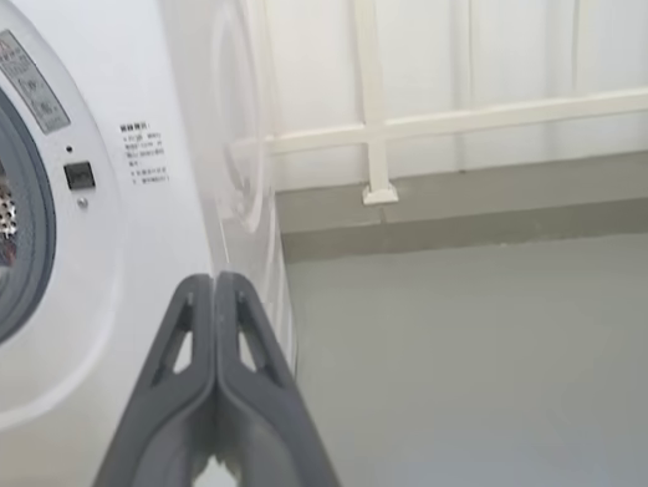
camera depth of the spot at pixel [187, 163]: 0.431 m.
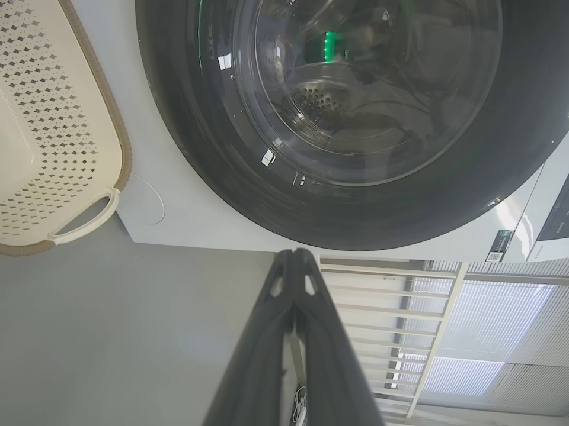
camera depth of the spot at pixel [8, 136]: 0.384 m.
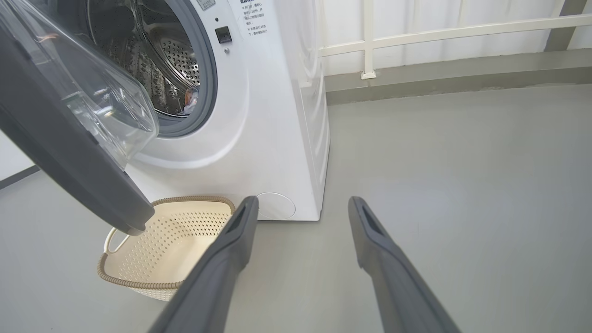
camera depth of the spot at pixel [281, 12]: 0.316 m.
